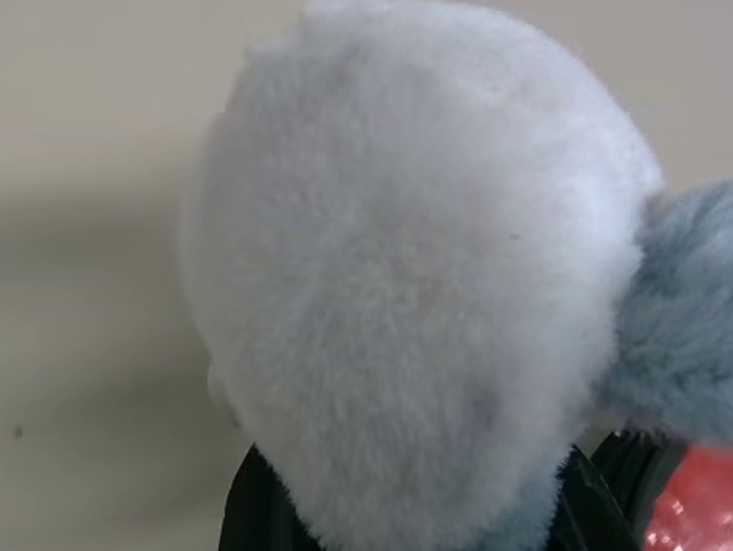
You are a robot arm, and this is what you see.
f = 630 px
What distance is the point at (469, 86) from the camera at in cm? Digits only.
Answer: 6.4
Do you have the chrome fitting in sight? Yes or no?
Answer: No.
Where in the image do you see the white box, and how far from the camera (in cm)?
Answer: White box not found.
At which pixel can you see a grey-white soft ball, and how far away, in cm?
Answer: (415, 257), 6.0 cm
